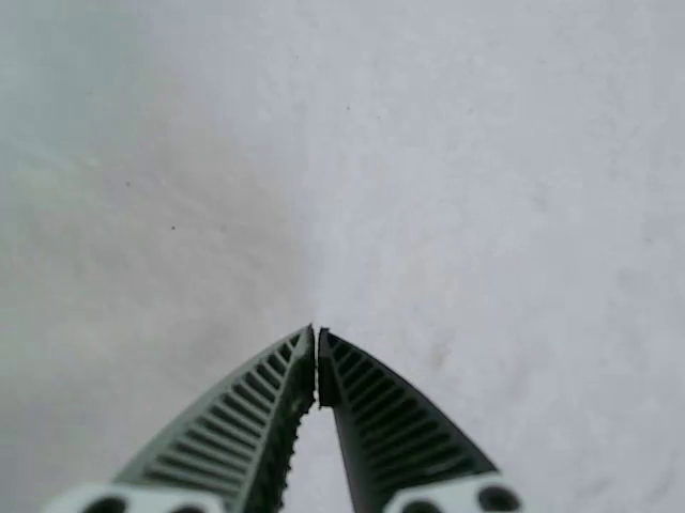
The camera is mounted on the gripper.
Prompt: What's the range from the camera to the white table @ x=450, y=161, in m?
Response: It's about 0.153 m away.

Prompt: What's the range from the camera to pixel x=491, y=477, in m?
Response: It's about 0.081 m away.

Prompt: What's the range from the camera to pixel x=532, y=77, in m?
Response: It's about 0.155 m away.

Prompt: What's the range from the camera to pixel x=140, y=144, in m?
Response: It's about 0.150 m away.

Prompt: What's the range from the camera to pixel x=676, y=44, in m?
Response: It's about 0.158 m away.

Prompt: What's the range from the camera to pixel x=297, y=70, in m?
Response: It's about 0.152 m away.

